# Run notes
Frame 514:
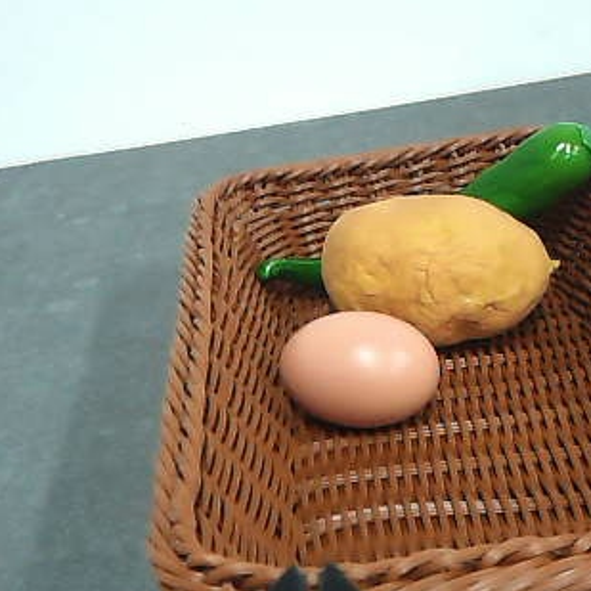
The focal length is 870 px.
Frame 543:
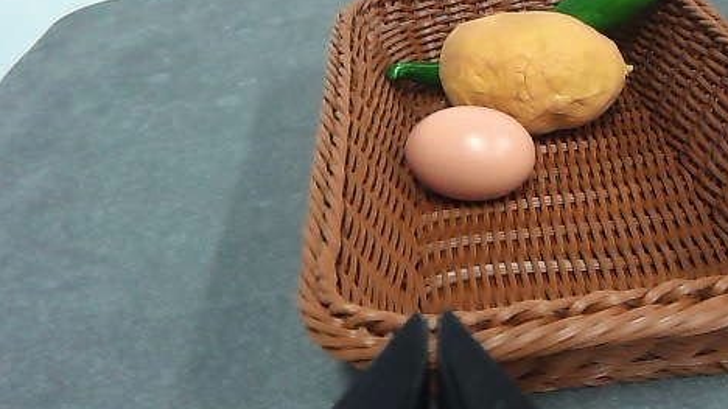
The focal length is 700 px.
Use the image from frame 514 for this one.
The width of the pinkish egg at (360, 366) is six centimetres.
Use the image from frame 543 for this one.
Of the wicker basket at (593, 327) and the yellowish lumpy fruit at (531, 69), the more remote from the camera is the yellowish lumpy fruit.
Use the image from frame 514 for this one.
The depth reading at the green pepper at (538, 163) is thirty-eight centimetres.
